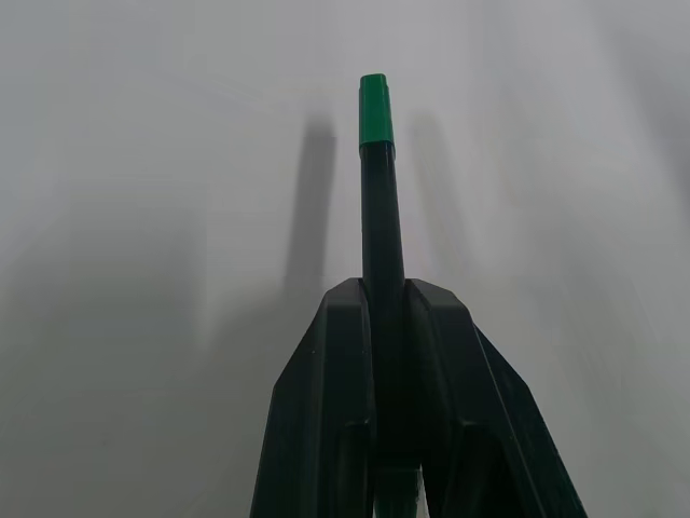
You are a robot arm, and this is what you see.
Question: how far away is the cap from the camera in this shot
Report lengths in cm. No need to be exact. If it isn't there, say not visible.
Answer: about 12 centimeters

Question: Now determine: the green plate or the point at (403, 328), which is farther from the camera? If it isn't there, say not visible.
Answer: not visible

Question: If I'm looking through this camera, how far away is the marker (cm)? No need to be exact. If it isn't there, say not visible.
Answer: about 10 centimeters

